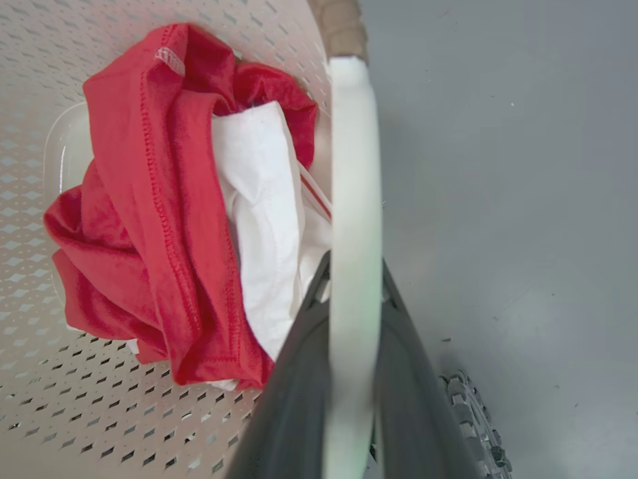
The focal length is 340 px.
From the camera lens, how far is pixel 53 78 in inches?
10.44

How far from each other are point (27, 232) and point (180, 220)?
197mm

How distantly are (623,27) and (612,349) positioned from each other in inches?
8.54

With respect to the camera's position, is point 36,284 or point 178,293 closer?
point 178,293

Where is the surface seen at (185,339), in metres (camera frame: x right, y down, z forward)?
(-0.074, 0.055, 0.193)

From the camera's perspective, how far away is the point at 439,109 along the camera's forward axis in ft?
0.771

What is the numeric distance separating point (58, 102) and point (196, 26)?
17.3 centimetres

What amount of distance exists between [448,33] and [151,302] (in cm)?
26.5

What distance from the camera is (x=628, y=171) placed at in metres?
0.198

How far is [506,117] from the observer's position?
0.220 metres

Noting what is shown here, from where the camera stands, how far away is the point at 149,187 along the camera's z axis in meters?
0.180

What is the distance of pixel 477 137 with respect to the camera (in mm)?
228

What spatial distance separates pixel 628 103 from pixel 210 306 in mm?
290

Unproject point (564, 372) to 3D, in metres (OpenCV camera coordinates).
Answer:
(0.168, 0.091, 0.216)

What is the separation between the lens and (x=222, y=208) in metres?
0.190

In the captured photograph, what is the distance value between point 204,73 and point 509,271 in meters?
0.232

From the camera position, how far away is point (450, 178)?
0.772 feet

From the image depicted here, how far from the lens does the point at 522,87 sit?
215mm

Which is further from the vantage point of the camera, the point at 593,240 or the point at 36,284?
the point at 36,284

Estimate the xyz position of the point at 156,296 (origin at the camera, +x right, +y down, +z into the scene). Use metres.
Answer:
(-0.087, 0.031, 0.189)
